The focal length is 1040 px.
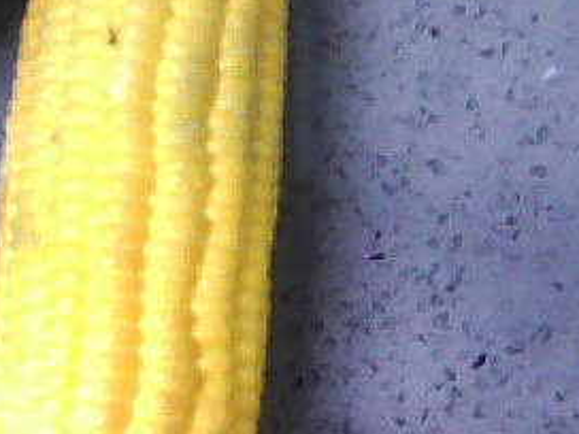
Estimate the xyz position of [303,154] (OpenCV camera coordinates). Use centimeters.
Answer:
(0.3, -1.2, 21.0)

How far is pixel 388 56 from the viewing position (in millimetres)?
214

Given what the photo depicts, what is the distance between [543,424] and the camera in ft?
0.641

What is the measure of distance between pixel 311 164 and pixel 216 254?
2.03 inches

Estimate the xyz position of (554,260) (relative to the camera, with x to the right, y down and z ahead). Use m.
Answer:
(0.050, 0.009, 0.203)

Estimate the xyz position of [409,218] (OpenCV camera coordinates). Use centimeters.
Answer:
(2.3, 0.0, 20.6)

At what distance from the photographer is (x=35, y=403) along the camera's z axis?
0.507ft

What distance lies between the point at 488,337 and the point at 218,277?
0.206 feet

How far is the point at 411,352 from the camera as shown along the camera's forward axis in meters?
0.199

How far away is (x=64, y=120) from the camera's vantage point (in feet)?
0.543

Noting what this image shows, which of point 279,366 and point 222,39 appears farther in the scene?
point 279,366

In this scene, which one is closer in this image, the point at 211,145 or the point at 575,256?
the point at 211,145

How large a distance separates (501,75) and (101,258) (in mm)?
95

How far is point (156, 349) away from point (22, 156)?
0.040 m

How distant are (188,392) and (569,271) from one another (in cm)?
8.3

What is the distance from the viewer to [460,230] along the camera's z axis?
205 millimetres

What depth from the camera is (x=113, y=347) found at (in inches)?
6.09

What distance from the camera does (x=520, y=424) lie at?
19.6 centimetres

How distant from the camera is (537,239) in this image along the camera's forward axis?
204mm

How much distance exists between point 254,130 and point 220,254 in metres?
0.023

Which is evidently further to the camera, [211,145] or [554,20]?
[554,20]
